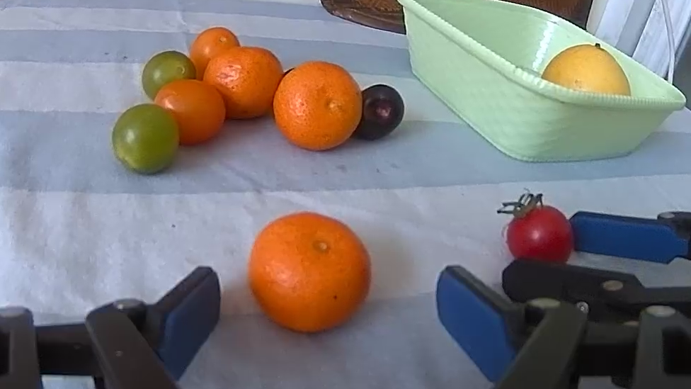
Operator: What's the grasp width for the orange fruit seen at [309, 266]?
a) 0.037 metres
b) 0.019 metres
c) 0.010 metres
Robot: a
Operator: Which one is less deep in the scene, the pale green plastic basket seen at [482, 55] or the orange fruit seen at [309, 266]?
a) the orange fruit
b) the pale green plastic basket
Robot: a
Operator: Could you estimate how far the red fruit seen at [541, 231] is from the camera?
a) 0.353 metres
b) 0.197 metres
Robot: b
